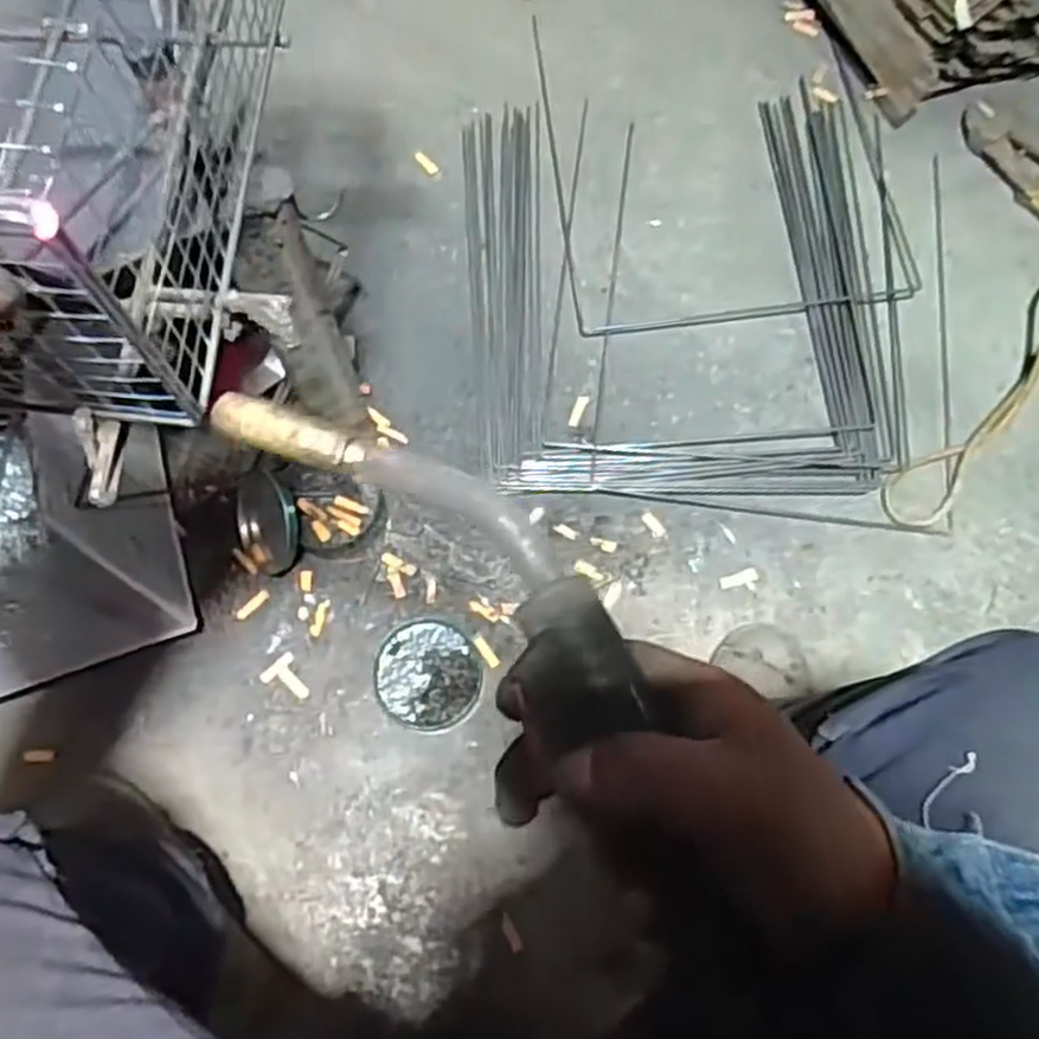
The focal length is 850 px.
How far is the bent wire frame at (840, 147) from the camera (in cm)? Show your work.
Edge pixels: (551, 178), (885, 178)
True size ≈ 36.8 cm
Size in the image = 885 - 551 = 334 px
Depth = focal length * true size / size in the image = 850 * 36.8 / 334 = 93.7 cm
